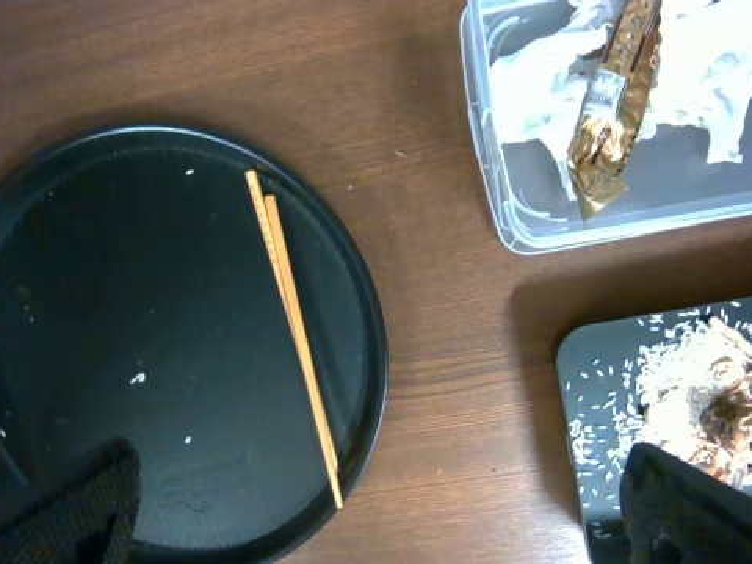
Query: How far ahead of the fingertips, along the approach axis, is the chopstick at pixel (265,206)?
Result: 304 millimetres
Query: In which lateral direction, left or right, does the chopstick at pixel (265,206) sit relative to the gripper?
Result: Left
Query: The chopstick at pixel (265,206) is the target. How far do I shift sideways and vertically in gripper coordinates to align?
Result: Left by 88 millimetres / down by 38 millimetres
